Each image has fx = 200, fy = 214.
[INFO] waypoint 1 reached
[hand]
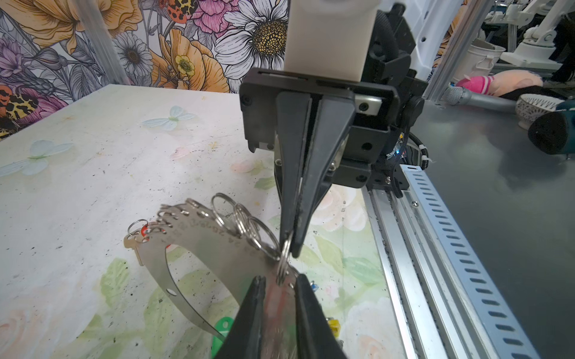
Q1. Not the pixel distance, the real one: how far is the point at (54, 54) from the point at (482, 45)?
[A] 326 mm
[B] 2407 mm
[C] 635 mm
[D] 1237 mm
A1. [D]

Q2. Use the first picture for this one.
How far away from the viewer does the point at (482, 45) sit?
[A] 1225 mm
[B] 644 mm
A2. [B]

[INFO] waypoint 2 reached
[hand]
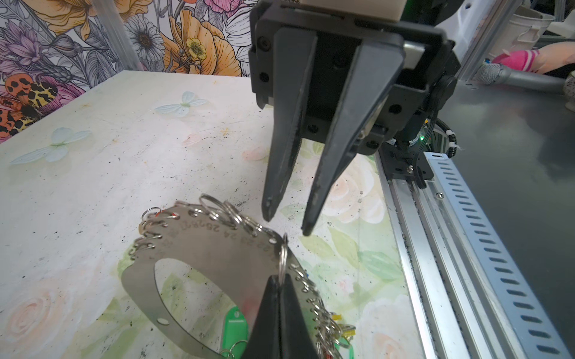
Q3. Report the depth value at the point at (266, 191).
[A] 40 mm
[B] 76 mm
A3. [B]

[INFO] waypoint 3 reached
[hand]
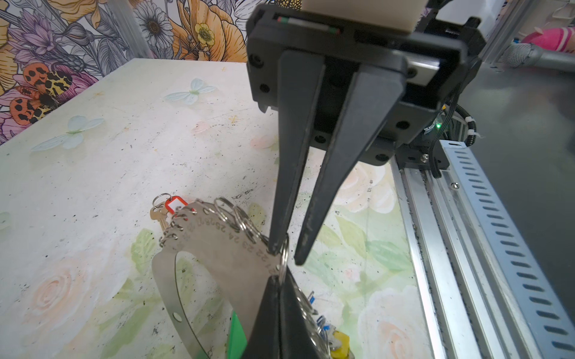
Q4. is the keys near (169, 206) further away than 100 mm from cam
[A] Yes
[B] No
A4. [A]

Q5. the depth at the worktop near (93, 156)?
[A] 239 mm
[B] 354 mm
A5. [B]

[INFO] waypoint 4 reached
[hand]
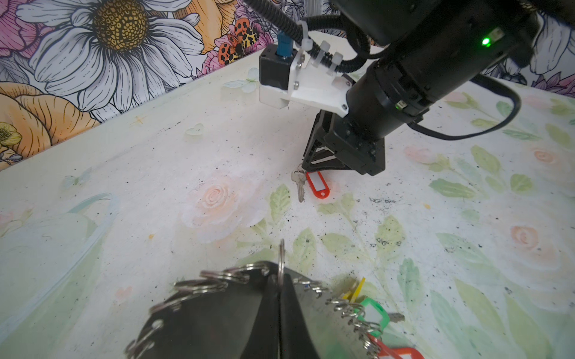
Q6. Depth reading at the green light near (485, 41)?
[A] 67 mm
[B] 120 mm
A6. [B]

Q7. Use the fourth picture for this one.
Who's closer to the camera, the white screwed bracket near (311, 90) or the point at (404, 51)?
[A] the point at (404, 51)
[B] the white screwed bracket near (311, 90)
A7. [A]

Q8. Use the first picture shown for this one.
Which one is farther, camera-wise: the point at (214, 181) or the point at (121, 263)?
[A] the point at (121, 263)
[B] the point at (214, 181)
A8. [B]

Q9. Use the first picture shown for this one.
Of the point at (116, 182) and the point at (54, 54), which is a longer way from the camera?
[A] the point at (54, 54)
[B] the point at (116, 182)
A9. [A]

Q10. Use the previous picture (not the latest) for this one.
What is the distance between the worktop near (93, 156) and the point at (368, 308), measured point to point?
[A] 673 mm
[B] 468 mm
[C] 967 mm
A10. [B]

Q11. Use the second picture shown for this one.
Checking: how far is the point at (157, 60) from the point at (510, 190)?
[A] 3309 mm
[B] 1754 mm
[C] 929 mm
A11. [C]

